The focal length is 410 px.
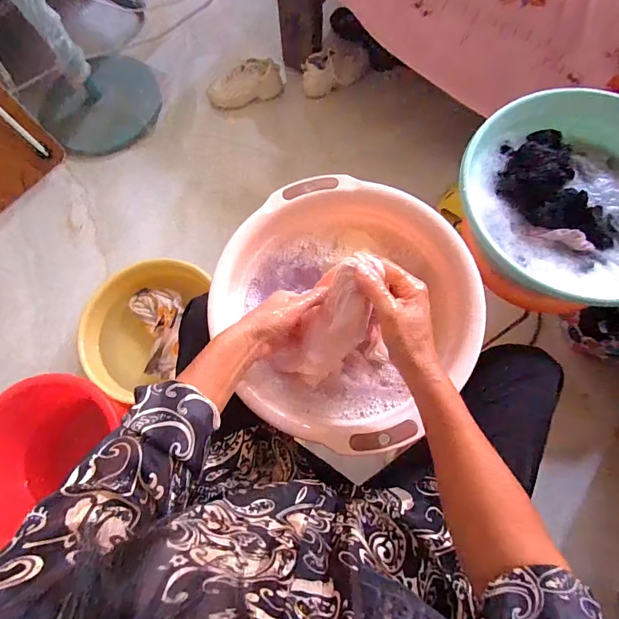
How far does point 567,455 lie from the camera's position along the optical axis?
39.97 inches

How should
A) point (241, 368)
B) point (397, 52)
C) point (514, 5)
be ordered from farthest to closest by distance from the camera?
point (397, 52) → point (514, 5) → point (241, 368)

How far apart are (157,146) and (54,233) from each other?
0.422 metres

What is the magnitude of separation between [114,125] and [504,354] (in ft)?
4.454

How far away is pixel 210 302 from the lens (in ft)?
1.881

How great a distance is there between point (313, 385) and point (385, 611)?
1.084 feet

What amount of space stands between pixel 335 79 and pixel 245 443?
3.927ft

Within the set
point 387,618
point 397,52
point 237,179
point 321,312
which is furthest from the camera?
point 237,179

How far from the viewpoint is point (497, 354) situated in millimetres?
624

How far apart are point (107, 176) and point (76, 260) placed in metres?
0.284

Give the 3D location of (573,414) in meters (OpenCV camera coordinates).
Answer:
(0.663, 0.264, 1.022)

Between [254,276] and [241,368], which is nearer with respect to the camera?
[241,368]

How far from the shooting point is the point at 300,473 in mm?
564

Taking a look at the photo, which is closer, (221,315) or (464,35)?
(221,315)

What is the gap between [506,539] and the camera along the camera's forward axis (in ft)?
1.141

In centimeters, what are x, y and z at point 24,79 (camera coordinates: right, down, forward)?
(-83.0, -67.1, 118.3)

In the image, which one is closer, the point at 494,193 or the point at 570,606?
the point at 570,606

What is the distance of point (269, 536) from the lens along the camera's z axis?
34.8 centimetres

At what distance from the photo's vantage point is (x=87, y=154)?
1.315 metres

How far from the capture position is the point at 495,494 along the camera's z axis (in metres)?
0.363

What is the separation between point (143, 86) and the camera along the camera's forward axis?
1.352 metres

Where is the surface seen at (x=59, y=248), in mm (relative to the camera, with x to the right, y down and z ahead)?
(-730, -177, 1185)

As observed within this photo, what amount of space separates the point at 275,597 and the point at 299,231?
0.478 meters
